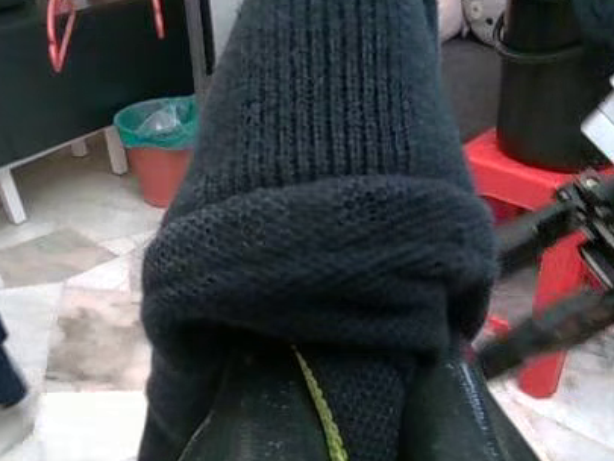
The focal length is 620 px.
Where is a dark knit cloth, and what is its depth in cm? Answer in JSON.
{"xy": [328, 231], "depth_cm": 6.6}
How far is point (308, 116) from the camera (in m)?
0.073
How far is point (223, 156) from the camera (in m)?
0.076
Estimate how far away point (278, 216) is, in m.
0.066
